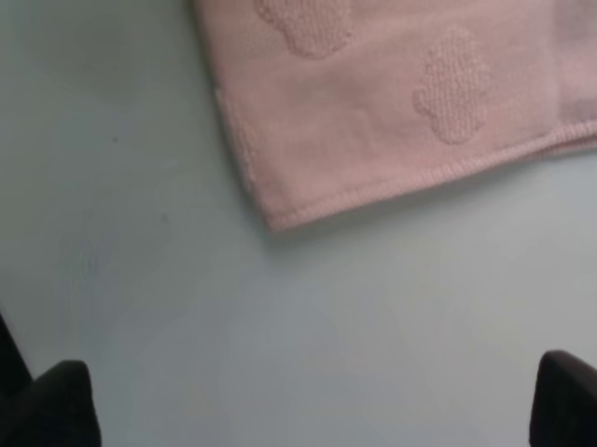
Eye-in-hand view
- Which side of the fingers is the pink towel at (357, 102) on, and how far over? (Unit: centimetres)
- Right: 1.9 cm
- How far must you still advance to be level with the pink towel?
A. 12.7 cm B. 4.6 cm C. 6.4 cm D. 9.0 cm
- D. 9.0 cm
